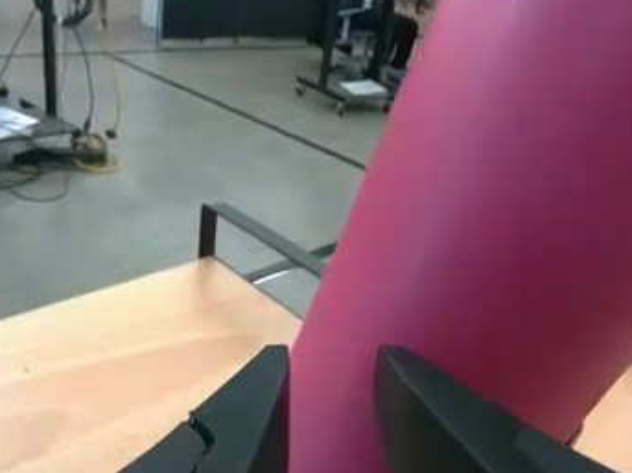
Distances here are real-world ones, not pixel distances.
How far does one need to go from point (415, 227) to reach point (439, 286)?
11 mm

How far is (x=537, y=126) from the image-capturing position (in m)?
0.092

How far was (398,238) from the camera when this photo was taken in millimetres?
106

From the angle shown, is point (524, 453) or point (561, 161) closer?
point (524, 453)

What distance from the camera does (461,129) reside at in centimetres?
9.8

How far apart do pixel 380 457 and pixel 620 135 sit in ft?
0.225

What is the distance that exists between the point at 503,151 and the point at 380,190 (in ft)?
0.083

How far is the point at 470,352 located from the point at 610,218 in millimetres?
30

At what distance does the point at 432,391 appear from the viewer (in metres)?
0.085

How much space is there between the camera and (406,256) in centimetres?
10.4

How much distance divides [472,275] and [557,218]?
0.015m

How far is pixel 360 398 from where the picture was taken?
113 mm

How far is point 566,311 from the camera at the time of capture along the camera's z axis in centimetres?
9.9

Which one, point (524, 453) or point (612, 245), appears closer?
point (524, 453)

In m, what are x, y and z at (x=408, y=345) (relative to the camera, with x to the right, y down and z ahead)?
(0.016, 0.019, 0.106)

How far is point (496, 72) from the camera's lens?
9.4cm

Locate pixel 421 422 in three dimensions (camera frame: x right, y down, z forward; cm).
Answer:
(1.4, 2.5, 8.1)

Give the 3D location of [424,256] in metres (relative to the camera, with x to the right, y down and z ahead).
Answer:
(0.018, 0.004, 0.102)

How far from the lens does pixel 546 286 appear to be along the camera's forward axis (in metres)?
0.097
